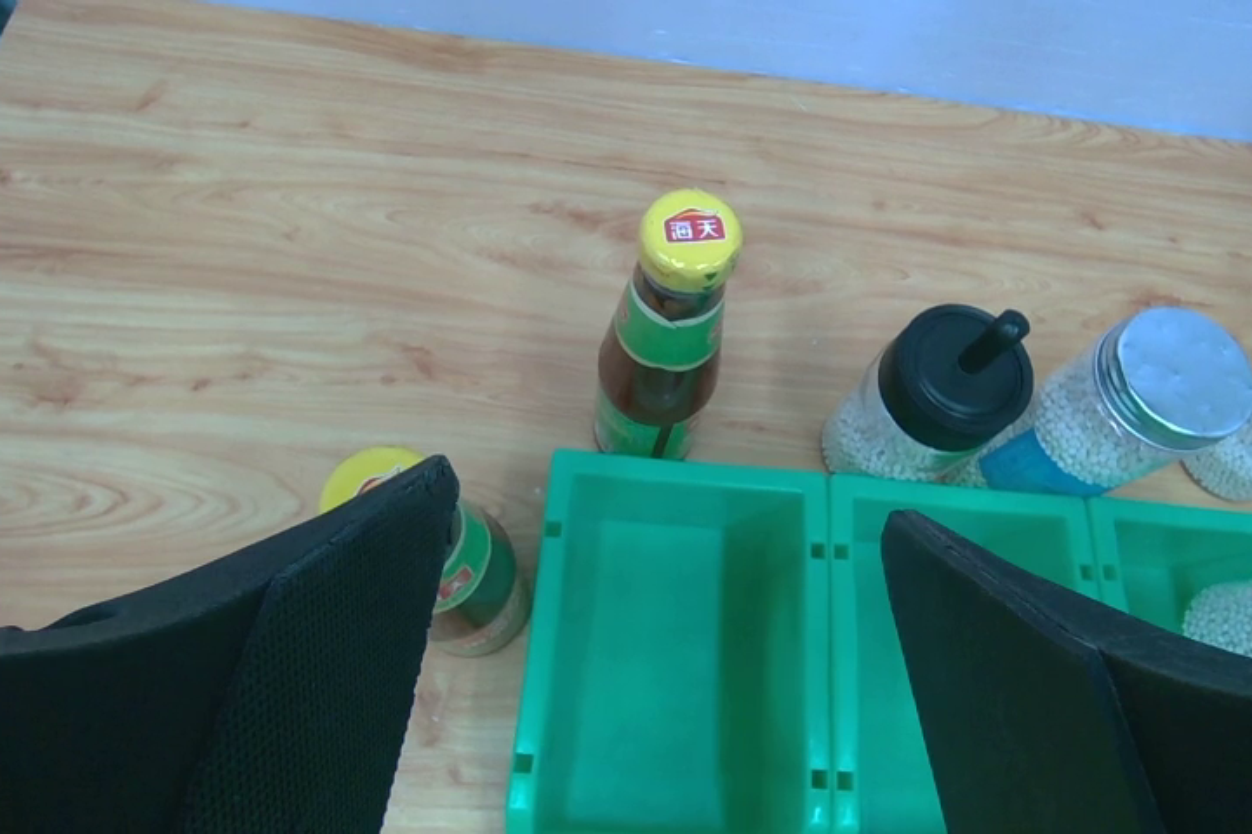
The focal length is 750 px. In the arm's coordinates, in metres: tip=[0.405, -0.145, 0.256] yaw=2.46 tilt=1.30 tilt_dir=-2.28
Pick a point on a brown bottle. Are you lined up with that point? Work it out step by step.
Brown bottle: pixel (670, 330)
Spot straight below the gripper: (613, 664)
Offset right in the picture ≈ 0.008 m
Offset up in the picture ≈ 0.094 m
Picture right, in the arm's axes = (cos(yaw), sin(yaw)) = (cos(2.46), sin(2.46)) = (-0.777, 0.630)
Picture up, in the arm's axes = (-sin(yaw), cos(yaw)) = (-0.630, -0.777)
Move = offset right × picture right + offset up × picture up = 0.008 × (-0.777, 0.630) + 0.094 × (-0.630, -0.777) = (-0.065, -0.068) m
Goal = tip + move = (0.405, -0.145) + (-0.065, -0.068) = (0.340, -0.213) m
Length of the move = √((-0.065)² + (-0.068)²) = 0.094 m
Lined up (within 0.02 m)? 0.094 ≥ 0.02, so no
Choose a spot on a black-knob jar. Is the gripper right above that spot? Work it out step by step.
Black-knob jar: pixel (945, 391)
Spot straight below the gripper: (613, 664)
Offset right in the picture ≈ 0.129 m
Offset up in the picture ≈ 0.101 m
Picture right, in the arm's axes = (cos(yaw), sin(yaw)) = (cos(2.46), sin(2.46)) = (-0.777, 0.630)
Picture up, in the arm's axes = (-sin(yaw), cos(yaw)) = (-0.630, -0.777)
Move = offset right × picture right + offset up × picture up = 0.129 × (-0.777, 0.630) + 0.101 × (-0.630, -0.777) = (-0.164, 0.003) m
Goal = tip + move = (0.405, -0.145) + (-0.164, 0.003) = (0.241, -0.142) m
Length of the move = √((-0.164)² + 0.003²) = 0.164 m
Lined up (within 0.02 m)? 0.164 ≥ 0.02, so no
